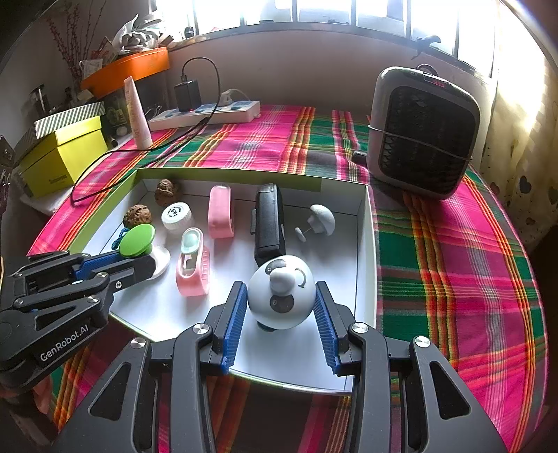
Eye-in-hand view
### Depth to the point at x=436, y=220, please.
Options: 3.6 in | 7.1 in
7.1 in

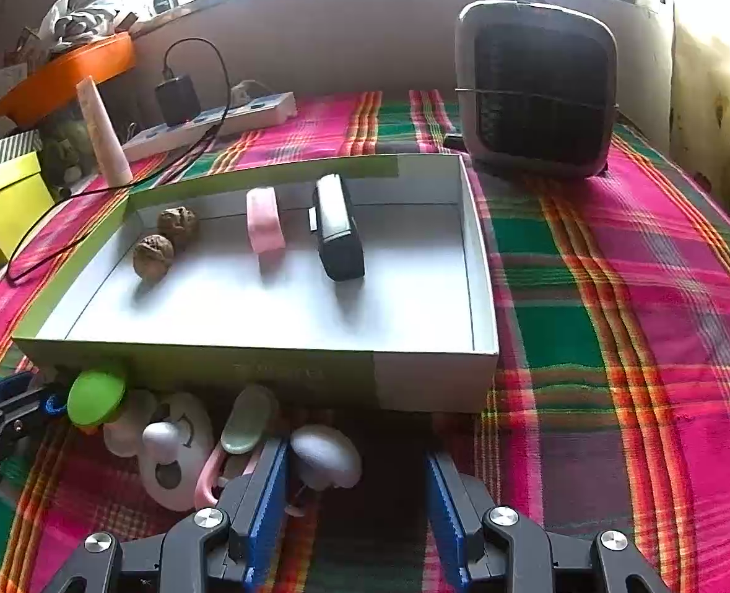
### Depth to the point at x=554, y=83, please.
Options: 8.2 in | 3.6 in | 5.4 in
8.2 in

